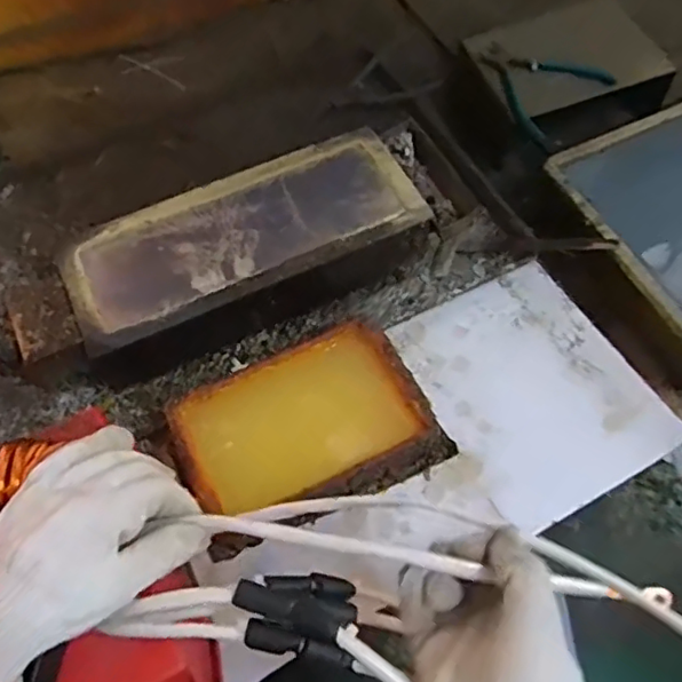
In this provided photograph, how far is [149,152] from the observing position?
0.807 meters

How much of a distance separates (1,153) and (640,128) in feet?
2.467

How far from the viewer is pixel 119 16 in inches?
36.67

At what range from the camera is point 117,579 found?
368mm

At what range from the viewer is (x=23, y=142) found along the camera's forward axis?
32.51 inches

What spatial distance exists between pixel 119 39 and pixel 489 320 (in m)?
0.674

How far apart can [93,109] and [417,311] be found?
20.03 inches

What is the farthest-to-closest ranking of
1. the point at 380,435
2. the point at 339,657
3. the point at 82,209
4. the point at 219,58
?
the point at 219,58
the point at 82,209
the point at 380,435
the point at 339,657

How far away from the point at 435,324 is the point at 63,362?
0.380 metres

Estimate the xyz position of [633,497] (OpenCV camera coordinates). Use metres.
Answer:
(0.637, 0.340, 1.435)

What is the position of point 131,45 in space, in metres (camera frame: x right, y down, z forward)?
(-0.300, -0.423, 0.941)

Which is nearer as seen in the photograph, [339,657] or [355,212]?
[339,657]

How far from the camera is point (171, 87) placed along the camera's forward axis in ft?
2.898

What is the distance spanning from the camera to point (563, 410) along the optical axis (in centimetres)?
62.4

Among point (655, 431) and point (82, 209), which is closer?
point (655, 431)

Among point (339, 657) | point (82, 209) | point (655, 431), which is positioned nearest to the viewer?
point (339, 657)

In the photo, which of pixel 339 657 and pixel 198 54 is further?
pixel 198 54

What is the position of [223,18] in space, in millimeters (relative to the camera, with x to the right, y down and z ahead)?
(-171, -469, 958)

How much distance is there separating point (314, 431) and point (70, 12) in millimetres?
724

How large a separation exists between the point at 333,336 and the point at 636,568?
1115mm

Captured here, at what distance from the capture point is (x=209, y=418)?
564 millimetres

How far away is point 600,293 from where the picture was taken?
0.706 m

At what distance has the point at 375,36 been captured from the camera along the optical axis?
0.928 m
